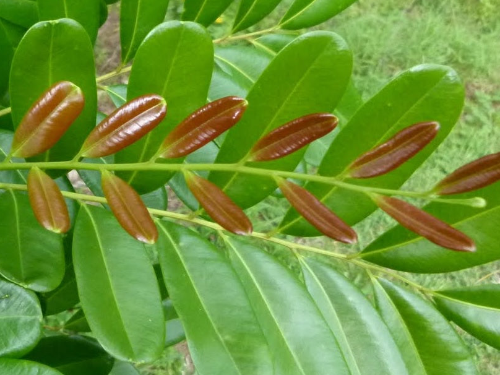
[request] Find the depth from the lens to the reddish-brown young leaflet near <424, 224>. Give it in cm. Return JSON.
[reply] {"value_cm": 30.5}
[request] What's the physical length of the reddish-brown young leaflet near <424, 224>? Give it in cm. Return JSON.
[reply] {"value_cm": 3.5}
